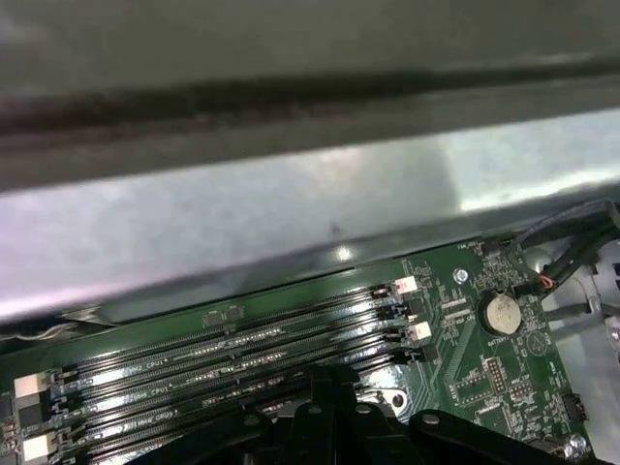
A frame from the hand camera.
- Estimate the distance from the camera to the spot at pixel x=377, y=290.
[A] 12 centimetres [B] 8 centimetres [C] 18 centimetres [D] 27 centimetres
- [C] 18 centimetres
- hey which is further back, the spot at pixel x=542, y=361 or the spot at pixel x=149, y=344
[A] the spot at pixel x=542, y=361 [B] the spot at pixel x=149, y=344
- [A] the spot at pixel x=542, y=361
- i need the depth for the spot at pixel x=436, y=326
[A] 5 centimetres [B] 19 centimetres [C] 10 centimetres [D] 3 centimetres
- [B] 19 centimetres
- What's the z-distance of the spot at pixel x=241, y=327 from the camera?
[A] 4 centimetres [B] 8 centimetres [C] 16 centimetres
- [C] 16 centimetres
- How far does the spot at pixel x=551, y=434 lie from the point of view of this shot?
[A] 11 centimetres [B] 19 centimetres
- [B] 19 centimetres
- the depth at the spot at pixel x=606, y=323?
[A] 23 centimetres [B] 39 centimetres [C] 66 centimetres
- [A] 23 centimetres
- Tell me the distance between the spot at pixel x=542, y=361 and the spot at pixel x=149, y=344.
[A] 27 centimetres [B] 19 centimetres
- [B] 19 centimetres
